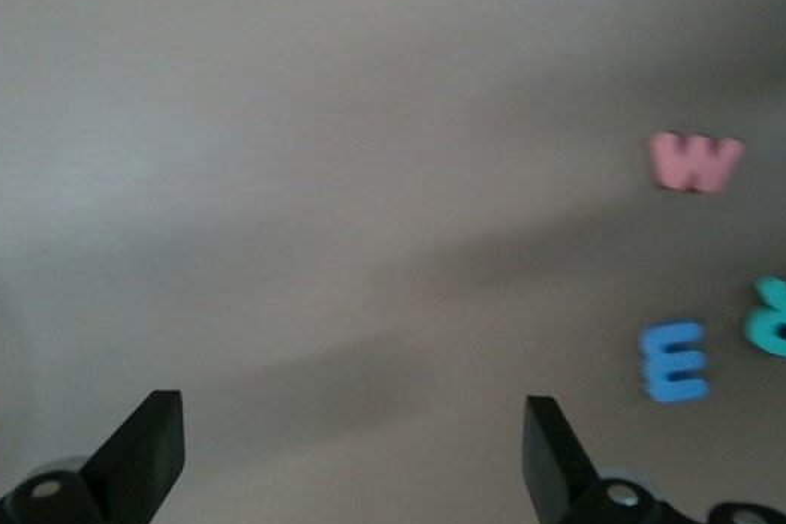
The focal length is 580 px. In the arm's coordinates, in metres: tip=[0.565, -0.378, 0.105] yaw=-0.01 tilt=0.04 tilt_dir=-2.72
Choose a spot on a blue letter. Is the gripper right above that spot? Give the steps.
Blue letter: pixel (671, 366)
Going straight down, the gripper lands at: (378, 311)
Error right in the image: about 0.134 m
Error up in the image: about -0.025 m
Image right, in the arm's axes = (cos(yaw), sin(yaw)) = (cos(-0.01), sin(-0.01)) = (1.000, -0.010)
Image up, in the arm's axes = (-sin(yaw), cos(yaw)) = (0.010, 1.000)
Move = error right * image right + error up * image up = 0.134 * (1.000, -0.010) + (-0.025) * (0.010, 1.000) = (0.134, -0.026) m
New position = tip + move = (0.565, -0.378) + (0.134, -0.026) = (0.699, -0.404) m
Length of the move = sqrt(0.134^2 + (-0.026)^2) = 0.136 m
Lined up (within 0.02 m)? 0.136 >= 0.02, so no
